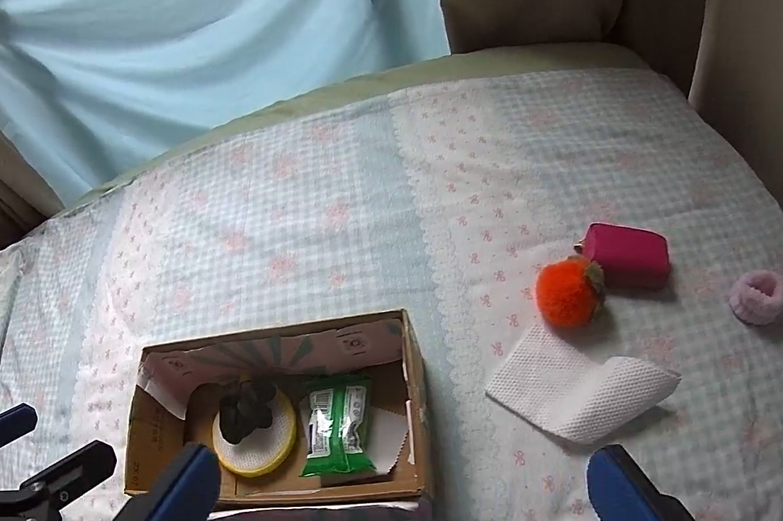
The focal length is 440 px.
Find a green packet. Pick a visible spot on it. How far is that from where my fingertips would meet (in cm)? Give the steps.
Where the fingertips would meet: at (405, 445), depth ≈ 12.9 cm
Green packet: at (339, 398), depth ≈ 44.6 cm
Forward = object depth - fingertip depth = 44.6 - 12.9 = 31.7 cm
Right of the fingertips ≈ -6.6 cm
Down from the fingertips ≈ 3.9 cm
Total distance = √(forward² + right² + down²) = √(31.7² + (-6.6)² + 3.9²) = 32.6 cm
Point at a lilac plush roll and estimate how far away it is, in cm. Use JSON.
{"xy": [756, 299], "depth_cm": 37.1}
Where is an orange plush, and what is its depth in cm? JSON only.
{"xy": [567, 290], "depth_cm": 42.1}
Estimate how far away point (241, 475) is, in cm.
44.9
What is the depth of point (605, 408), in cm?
38.2
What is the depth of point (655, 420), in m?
0.39
